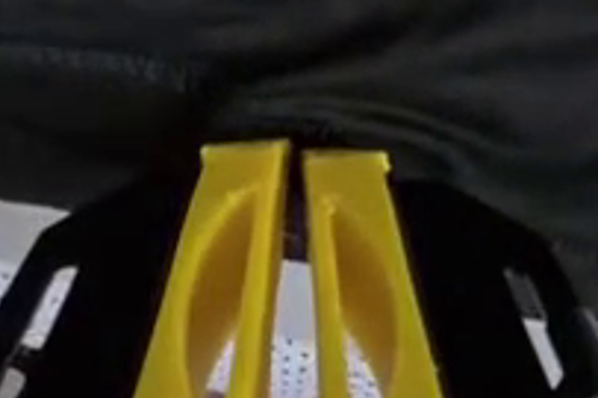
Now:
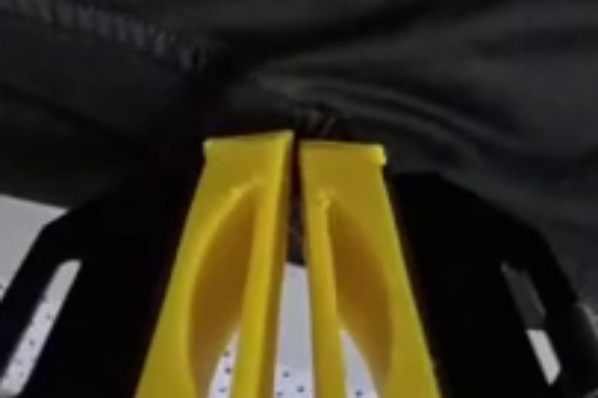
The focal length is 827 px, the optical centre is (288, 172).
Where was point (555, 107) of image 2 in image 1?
[552, 118]
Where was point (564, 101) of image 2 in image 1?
[561, 112]
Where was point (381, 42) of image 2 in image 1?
[362, 62]
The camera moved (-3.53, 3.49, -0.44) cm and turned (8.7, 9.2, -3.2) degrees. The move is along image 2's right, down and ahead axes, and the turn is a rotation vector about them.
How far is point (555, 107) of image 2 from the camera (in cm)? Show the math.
Same point in image 1: (552, 118)
Lens distortion: too large to triangulate
Estimated depth ~ 19.7 cm
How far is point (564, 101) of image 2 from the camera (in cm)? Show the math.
Same point in image 1: (561, 112)
Lens distortion: too large to triangulate
Estimated depth ~ 19.6 cm
